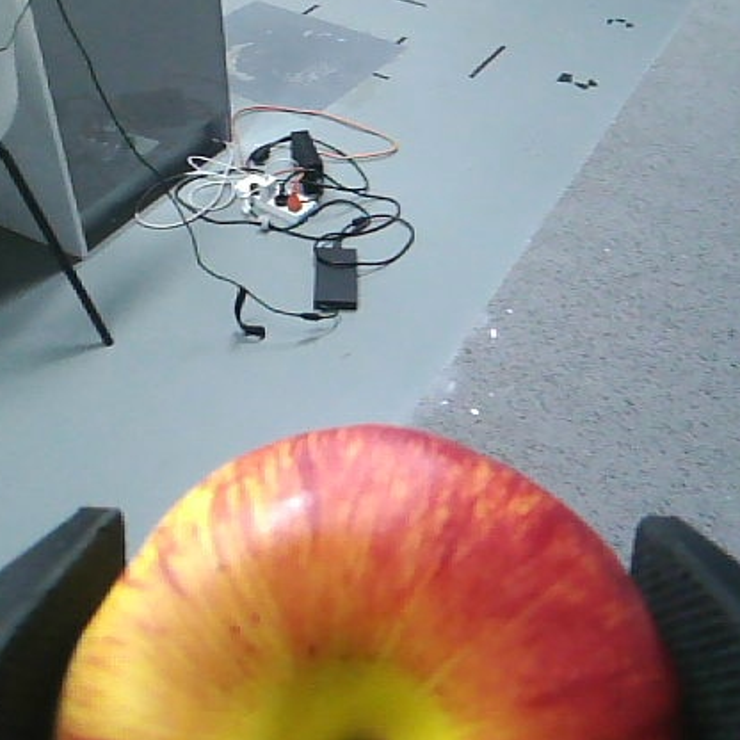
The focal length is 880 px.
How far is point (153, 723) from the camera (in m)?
0.086
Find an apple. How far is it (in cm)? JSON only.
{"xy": [369, 619], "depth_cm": 8.9}
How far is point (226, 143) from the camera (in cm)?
247.1
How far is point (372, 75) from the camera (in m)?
2.824
